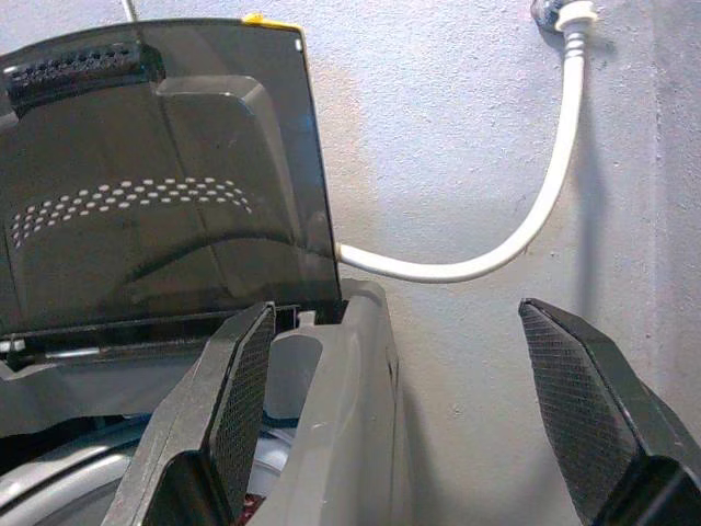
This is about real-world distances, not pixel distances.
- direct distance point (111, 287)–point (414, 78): 16.4 inches
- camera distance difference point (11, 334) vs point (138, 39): 4.6 inches
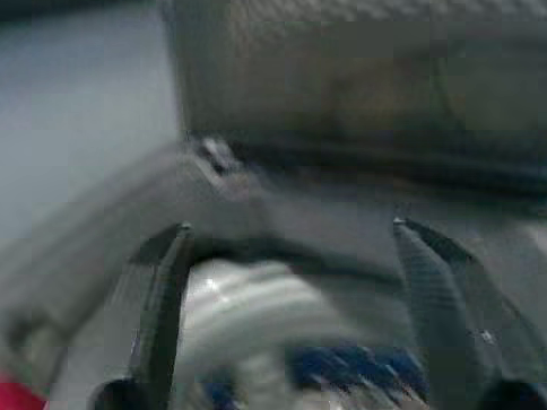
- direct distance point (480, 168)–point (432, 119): 2.0 inches
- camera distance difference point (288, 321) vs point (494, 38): 6.8 inches
